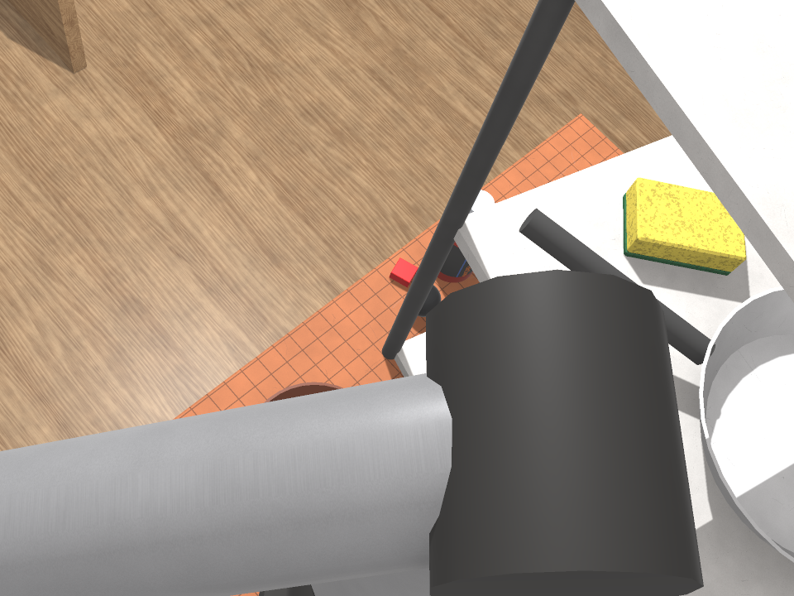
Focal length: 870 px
- Tell me how much more distant the block near (x=404, y=272) is than the sponge near (x=681, y=228). [centimetres] Reply in plain English.
- Roughly 28.8 cm farther from the camera.
- Estimate the distance between the camera and the point at (x=762, y=478). [centimetres] Reply in plain English.
- The point at (x=762, y=478) sits about 66.4 cm away.
- Give the depth of the point at (x=770, y=178) relative to the camera. [centimetres] Reply in plain English.
- Somewhere near 43.3 cm.
- Relative to the camera, is the point at (x=294, y=86) farther off than the point at (x=457, y=315)? (Y/N)
- Y
- Depth comparison between the point at (x=83, y=593) and the point at (x=723, y=545): which is farther? Reply in plain English.
- The point at (x=723, y=545) is further.
- How far is the point at (x=566, y=262) from where the picture was taken (centimetres)? Reply in plain English.
- The point at (x=566, y=262) sits about 65.1 cm away.
- What distance separates the point at (x=566, y=262) from the sponge near (x=681, y=228) (centimetres)? Reply in plain English.
- Roughly 13.2 cm.
